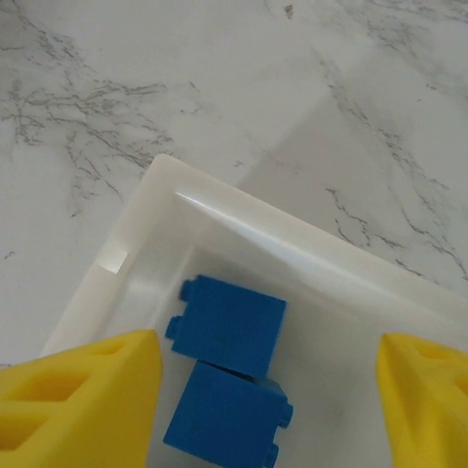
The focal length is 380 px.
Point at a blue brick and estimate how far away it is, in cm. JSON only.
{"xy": [229, 414], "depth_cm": 14.3}
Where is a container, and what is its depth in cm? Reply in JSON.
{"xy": [187, 224], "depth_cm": 12.8}
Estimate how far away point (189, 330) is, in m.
0.15
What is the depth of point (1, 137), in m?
0.19
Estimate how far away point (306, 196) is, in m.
0.20
